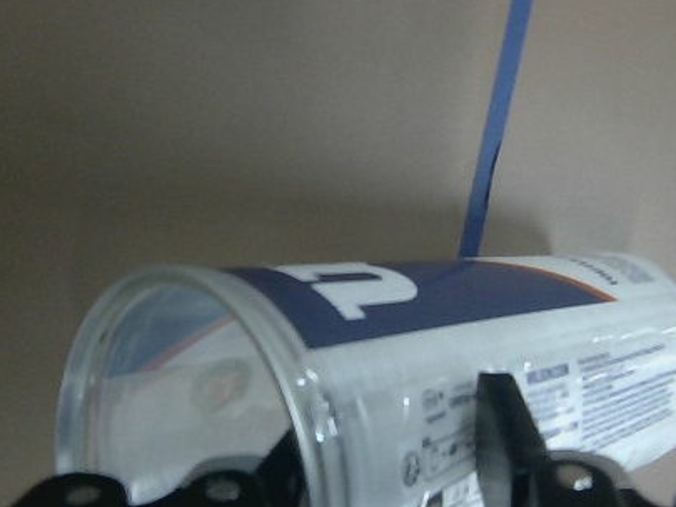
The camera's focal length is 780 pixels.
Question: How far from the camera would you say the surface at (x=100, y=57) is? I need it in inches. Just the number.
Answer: 7.4

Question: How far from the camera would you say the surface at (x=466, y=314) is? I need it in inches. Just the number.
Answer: 6.9

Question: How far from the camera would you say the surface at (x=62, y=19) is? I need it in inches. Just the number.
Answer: 7.1

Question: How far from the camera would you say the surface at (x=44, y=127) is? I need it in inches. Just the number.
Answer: 7.3

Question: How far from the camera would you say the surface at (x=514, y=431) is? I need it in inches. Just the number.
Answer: 5.2

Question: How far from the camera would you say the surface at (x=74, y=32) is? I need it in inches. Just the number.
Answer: 7.2

